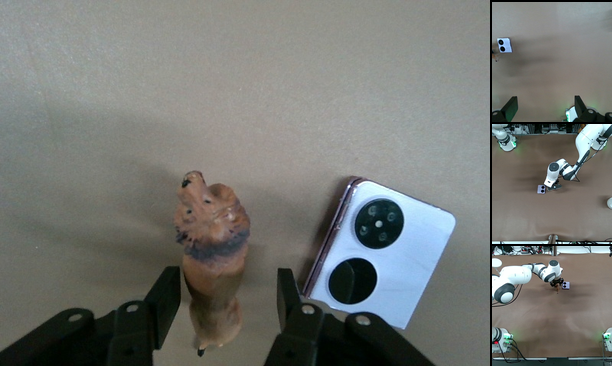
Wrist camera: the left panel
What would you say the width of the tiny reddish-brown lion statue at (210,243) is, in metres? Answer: 0.028
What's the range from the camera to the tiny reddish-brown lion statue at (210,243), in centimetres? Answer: 11.6
